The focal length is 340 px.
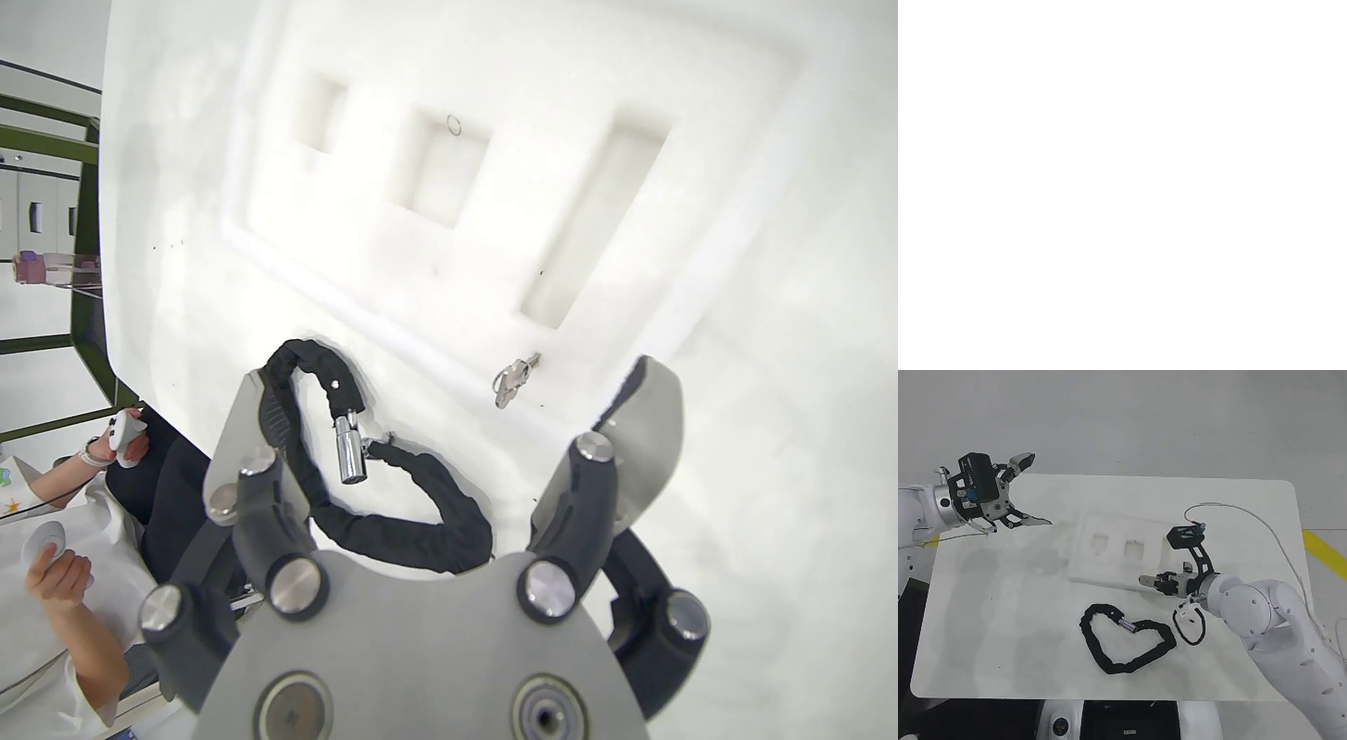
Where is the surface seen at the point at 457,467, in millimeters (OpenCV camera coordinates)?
(15, 80, 249)

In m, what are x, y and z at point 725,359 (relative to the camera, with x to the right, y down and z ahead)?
(0.144, 0.000, 0.159)

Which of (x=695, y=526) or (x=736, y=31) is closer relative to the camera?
(x=736, y=31)

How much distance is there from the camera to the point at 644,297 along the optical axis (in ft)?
0.477

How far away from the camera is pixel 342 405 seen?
0.845 feet

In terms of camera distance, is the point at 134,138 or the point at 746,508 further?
the point at 134,138

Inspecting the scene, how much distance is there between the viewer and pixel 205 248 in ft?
1.084

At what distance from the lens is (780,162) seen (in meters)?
0.111

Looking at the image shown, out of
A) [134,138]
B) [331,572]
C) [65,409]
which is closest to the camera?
[331,572]

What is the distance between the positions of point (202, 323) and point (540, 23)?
1.279 ft

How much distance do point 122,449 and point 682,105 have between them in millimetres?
821

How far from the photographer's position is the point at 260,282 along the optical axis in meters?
0.303

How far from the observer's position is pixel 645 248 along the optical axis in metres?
0.141

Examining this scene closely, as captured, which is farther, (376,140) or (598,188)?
(376,140)

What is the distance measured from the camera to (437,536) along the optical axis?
259 millimetres

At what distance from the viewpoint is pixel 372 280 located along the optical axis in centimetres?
21.1

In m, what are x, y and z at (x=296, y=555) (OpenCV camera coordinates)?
(-0.027, 0.037, 0.063)

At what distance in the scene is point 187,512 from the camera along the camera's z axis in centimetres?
55.6

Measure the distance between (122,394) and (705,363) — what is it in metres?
1.097

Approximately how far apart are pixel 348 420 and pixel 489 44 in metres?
0.241

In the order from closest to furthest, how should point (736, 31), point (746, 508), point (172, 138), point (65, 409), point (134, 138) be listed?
point (736, 31) < point (746, 508) < point (172, 138) < point (134, 138) < point (65, 409)

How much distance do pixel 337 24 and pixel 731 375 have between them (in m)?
0.292

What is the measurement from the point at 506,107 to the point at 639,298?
0.109m
